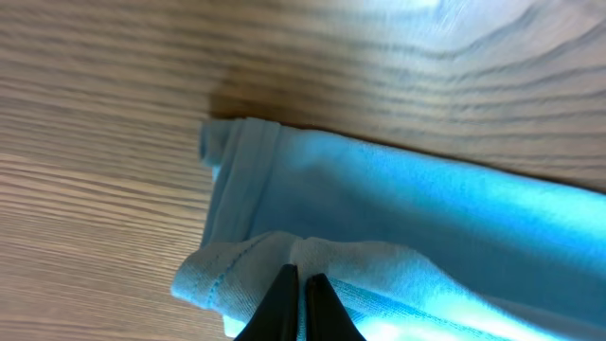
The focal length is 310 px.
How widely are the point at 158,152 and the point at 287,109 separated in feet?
0.250

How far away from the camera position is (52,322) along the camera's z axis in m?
0.263

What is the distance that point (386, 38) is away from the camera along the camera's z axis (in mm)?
131

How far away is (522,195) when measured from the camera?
0.160 metres

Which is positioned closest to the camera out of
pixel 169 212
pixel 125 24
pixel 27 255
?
pixel 125 24

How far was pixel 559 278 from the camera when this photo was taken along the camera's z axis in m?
0.171

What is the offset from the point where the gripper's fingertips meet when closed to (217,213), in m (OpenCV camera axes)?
(-0.043, -0.012, 0.060)

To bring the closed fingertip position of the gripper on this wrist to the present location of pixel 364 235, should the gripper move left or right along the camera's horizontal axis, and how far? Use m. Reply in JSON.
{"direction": "right", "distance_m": 0.033}

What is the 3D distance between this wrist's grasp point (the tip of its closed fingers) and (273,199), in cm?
6.9

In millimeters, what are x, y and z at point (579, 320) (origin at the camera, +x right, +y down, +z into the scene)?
(160, 87, 178)

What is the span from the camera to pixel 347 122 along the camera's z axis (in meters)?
0.152

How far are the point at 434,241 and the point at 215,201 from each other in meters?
0.119

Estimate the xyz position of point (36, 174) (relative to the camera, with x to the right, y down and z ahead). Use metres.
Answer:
(-0.159, 0.002, 0.180)

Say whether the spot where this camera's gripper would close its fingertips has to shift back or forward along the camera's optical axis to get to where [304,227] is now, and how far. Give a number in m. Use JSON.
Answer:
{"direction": "forward", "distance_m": 0.068}

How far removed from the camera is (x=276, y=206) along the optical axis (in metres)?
0.161

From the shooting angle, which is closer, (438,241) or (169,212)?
(438,241)

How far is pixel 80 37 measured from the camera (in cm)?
13.8

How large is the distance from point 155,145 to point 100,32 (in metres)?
0.057

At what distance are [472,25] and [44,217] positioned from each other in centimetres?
26.6

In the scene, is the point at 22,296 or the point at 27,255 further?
the point at 22,296

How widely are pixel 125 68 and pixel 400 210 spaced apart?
0.503ft

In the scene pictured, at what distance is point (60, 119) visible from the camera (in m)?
0.161

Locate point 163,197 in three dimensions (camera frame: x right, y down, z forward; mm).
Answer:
(-84, 16, 183)

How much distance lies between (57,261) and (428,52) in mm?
275

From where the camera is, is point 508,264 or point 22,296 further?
point 22,296

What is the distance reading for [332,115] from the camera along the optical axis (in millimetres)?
151

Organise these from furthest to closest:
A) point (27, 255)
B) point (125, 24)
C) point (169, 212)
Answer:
point (27, 255)
point (169, 212)
point (125, 24)
